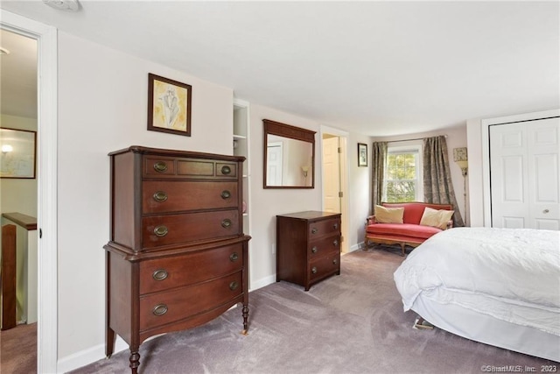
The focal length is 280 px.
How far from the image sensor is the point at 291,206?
3871 mm

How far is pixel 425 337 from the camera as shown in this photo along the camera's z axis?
2.19 metres

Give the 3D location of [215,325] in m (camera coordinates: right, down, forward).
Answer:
(-0.57, 1.22, 2.45)

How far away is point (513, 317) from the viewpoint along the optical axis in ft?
6.30

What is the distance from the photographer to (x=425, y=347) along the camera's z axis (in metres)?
2.06

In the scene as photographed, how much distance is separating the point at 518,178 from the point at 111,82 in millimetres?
5064

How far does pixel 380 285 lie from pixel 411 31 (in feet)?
8.95

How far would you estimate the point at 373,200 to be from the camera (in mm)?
5758

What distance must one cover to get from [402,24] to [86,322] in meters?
2.89

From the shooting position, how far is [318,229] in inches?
134

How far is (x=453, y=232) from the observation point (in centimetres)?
287

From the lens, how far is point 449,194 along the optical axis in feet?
16.3

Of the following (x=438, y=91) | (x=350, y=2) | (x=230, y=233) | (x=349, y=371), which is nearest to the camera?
(x=350, y=2)

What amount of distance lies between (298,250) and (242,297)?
1161 millimetres

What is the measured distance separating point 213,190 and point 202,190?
88 mm

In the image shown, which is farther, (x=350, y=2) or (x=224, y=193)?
(x=224, y=193)

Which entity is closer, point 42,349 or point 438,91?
point 42,349

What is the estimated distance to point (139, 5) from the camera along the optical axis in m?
1.54

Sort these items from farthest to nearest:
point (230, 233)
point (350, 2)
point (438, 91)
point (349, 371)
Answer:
point (438, 91), point (230, 233), point (349, 371), point (350, 2)

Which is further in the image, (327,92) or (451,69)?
(327,92)

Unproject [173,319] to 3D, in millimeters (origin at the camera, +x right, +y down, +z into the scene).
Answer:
(-708, 879, 1839)

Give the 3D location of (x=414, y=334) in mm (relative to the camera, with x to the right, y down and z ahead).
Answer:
(1090, 1193, 2242)

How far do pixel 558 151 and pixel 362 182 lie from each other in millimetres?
2800
